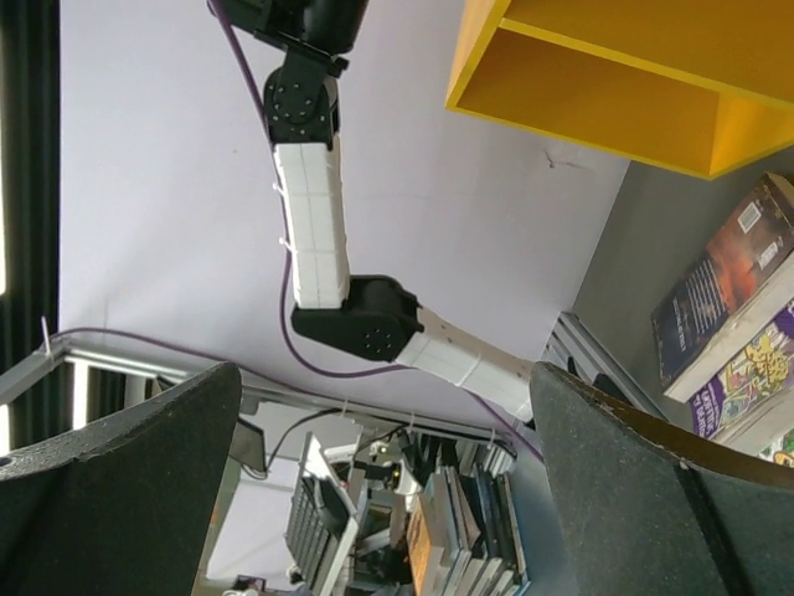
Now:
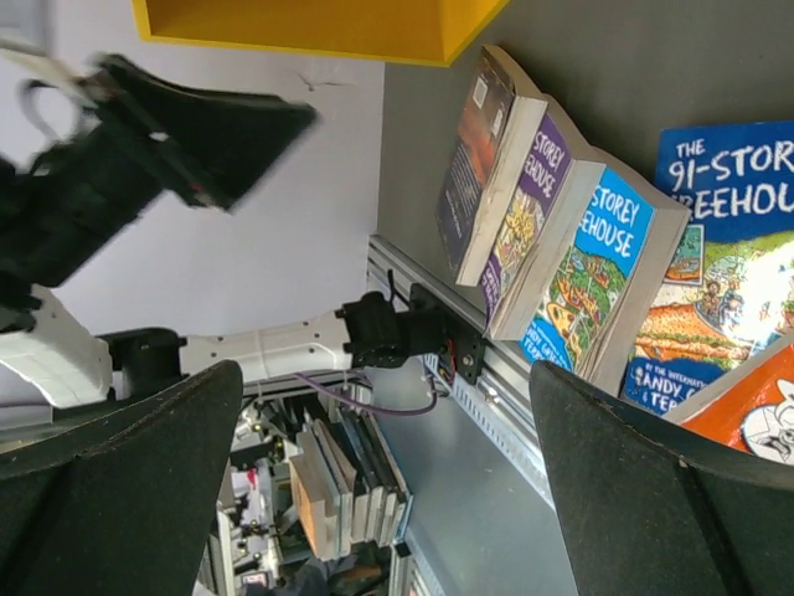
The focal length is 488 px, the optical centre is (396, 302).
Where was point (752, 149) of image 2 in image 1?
out of view
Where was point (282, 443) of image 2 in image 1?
[399, 473]
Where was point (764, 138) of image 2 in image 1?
out of view
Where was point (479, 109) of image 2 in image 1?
[743, 234]
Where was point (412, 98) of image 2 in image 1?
[654, 198]
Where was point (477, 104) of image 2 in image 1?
[741, 228]
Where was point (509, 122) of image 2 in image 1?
[787, 259]
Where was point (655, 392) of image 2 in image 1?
out of view
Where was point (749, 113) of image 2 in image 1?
out of view
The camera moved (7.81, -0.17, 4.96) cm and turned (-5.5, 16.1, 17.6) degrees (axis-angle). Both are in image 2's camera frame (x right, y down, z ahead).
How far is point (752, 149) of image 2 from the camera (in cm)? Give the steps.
In image 1: out of view, so can't triangulate
Depth: about 27.0 cm
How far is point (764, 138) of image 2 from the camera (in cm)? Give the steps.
In image 1: out of view, so can't triangulate
Depth: about 26.4 cm
